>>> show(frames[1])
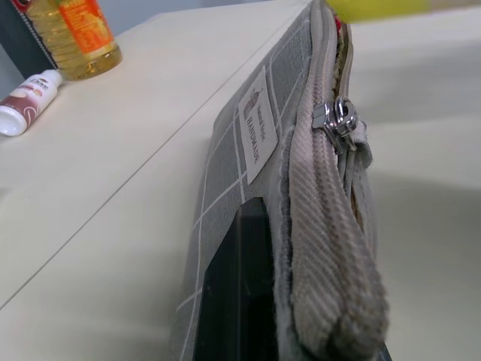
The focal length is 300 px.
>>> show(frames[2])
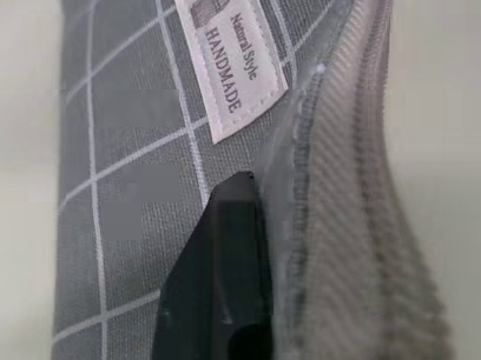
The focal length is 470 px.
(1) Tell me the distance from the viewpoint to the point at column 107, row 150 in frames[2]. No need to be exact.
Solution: 0.15 m
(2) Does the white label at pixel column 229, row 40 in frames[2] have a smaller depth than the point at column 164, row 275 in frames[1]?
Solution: yes
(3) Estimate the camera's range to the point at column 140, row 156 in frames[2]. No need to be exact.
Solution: 0.14 m
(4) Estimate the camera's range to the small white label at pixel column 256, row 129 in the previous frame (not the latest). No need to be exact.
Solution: 0.13 m
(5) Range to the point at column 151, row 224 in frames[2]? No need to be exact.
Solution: 0.12 m
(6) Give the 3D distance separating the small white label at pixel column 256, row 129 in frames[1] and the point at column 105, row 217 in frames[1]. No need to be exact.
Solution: 0.15 m
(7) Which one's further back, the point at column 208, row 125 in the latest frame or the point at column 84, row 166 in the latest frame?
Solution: the point at column 84, row 166 in the latest frame
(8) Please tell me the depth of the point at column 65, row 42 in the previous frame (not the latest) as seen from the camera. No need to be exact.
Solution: 0.45 m
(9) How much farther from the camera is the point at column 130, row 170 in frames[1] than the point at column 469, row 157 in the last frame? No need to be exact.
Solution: 0.16 m
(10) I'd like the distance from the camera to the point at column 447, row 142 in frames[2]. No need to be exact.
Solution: 0.11 m
